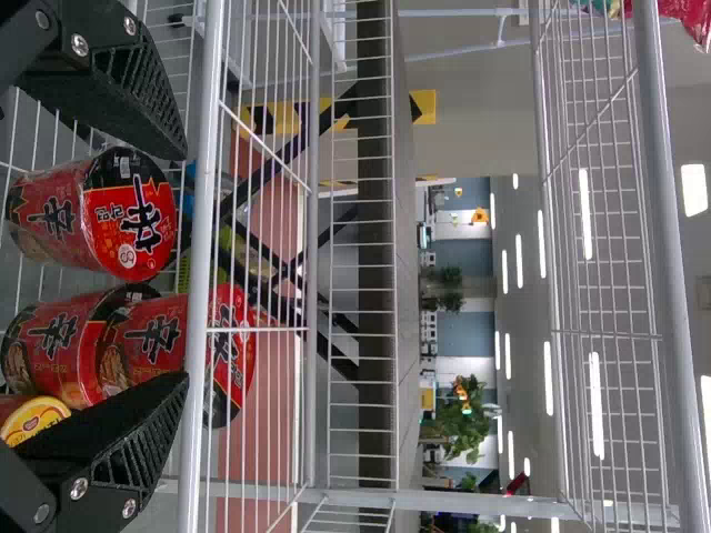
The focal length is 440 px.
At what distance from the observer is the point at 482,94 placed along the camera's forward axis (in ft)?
5.054

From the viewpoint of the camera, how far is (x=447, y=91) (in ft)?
5.145

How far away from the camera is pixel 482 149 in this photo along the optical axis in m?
1.885

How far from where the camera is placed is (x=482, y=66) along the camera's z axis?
1550mm

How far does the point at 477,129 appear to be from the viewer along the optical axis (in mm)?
1700

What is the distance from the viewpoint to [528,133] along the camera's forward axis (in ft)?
5.690

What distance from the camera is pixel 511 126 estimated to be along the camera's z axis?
166.9 cm

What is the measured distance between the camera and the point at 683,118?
1616 millimetres
